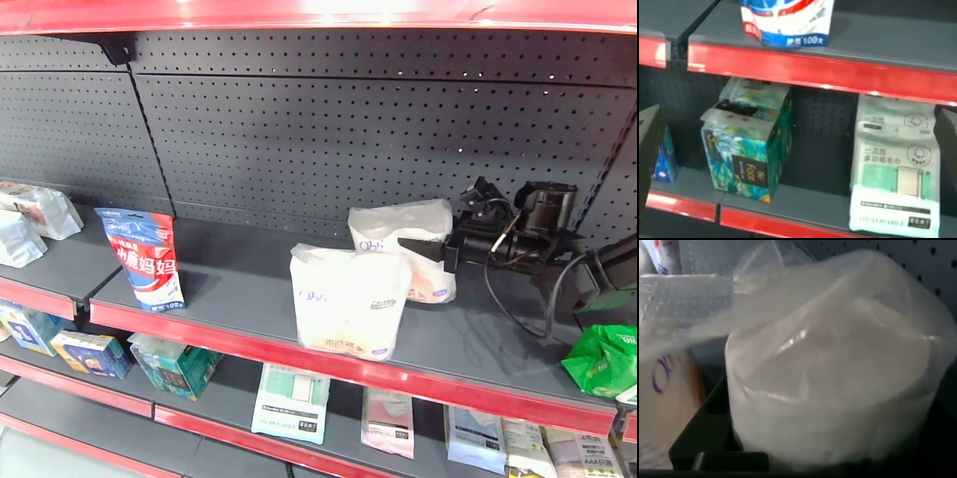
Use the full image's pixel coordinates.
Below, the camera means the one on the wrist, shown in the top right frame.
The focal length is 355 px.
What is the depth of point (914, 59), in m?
0.442
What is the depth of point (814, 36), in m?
0.464
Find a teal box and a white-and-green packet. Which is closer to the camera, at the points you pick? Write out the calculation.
Teal box: pixel (745, 141), depth ~ 63.0 cm
White-and-green packet: pixel (895, 169), depth ~ 69.8 cm
Compare the depths: 63.0 < 69.8
Closer to the camera: teal box
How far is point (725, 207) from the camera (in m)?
0.718
